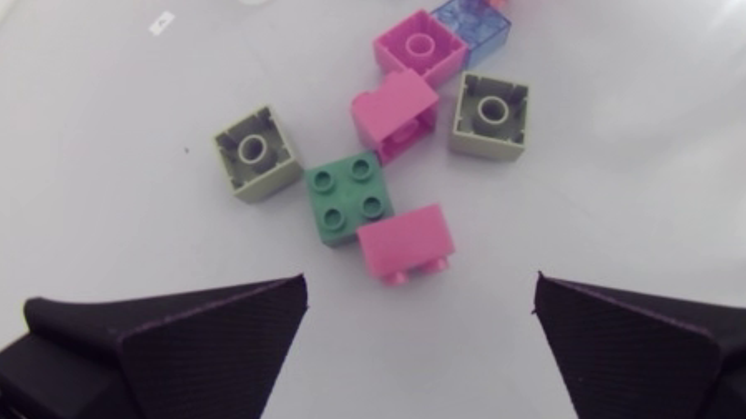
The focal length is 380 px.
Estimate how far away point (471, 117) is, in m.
0.165
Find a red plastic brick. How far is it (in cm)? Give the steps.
Position in the image: (407, 241)
Endpoints: (363, 260), (449, 233)
Apparent size = √((449 − 363)² + (260 − 233)²) = 90 px
Actual size ≈ 3.2 cm
Distance = focal length × actual size ÷ apparent size = 380 × 3.2 ÷ 90 = 13.5 cm
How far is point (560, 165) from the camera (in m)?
0.174
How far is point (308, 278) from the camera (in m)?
0.158
